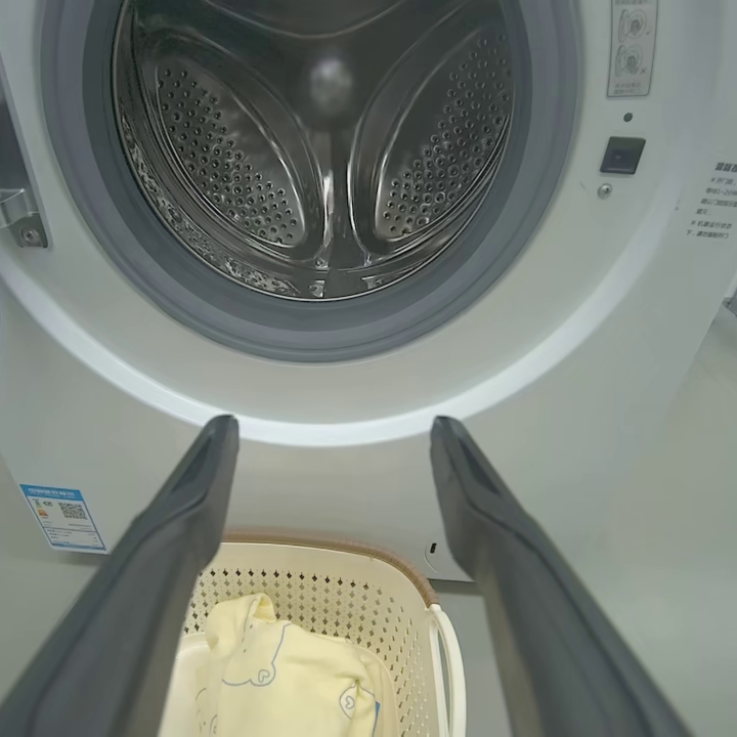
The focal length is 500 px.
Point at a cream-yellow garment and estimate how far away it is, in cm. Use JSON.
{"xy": [295, 682], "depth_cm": 38.7}
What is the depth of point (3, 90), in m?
0.300
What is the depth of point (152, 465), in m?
0.470
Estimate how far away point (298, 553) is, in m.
0.459
